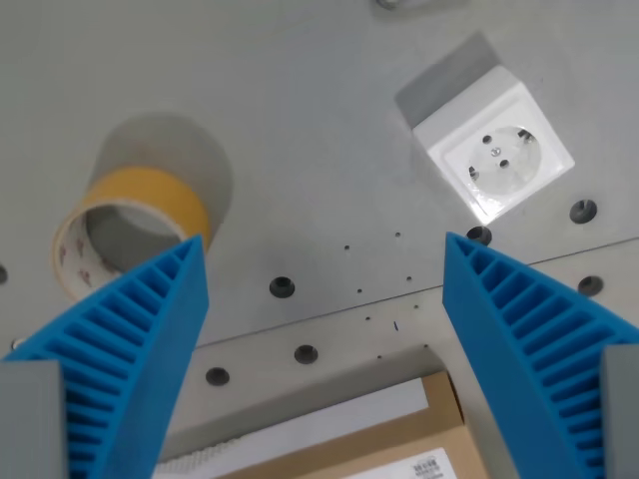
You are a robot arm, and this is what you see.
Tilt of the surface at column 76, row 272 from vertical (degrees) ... 3
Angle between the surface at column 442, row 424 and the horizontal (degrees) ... 86
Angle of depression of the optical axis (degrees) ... 64
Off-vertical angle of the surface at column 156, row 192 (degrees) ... 1
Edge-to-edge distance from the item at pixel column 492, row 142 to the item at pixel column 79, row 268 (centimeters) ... 14.1
